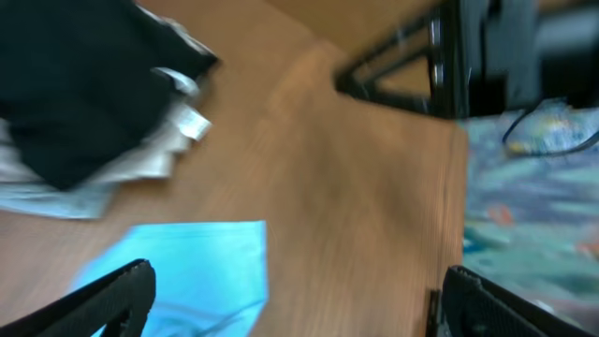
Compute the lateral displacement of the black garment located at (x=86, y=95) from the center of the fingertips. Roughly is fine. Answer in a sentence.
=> Lining my fingers up with the black garment located at (x=86, y=95) takes a sideways move of 20cm to the left.
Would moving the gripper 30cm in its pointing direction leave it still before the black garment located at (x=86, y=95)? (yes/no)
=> no
